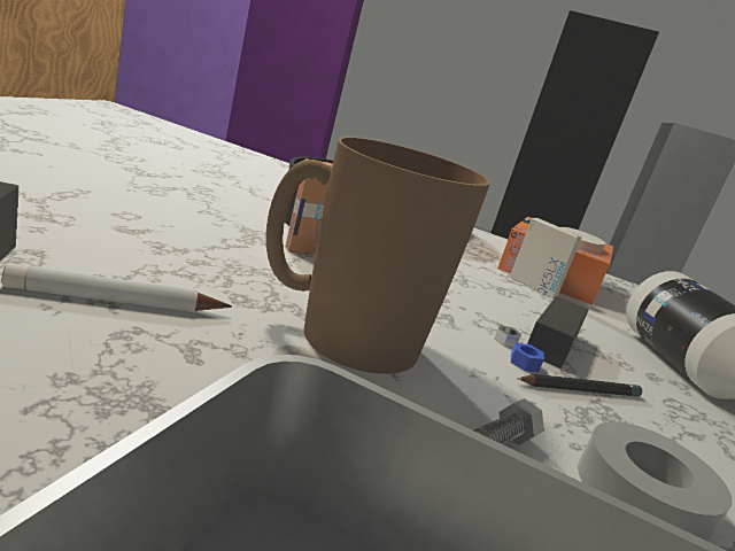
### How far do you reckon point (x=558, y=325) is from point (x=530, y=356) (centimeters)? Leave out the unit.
4

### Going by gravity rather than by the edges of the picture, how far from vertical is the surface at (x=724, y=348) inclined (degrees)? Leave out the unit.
19

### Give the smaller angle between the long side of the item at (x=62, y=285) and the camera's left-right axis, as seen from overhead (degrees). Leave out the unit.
13

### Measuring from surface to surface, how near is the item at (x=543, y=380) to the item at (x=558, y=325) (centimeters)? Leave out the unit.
2

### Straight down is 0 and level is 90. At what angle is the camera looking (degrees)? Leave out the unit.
70

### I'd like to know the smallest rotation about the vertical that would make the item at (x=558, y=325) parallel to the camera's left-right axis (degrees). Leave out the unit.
62

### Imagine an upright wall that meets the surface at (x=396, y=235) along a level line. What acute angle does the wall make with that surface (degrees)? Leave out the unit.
3

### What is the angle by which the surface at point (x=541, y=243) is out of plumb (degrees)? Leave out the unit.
0

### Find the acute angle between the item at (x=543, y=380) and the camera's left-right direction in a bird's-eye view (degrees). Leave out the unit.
14

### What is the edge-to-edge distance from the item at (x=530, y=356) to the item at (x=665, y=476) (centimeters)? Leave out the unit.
8

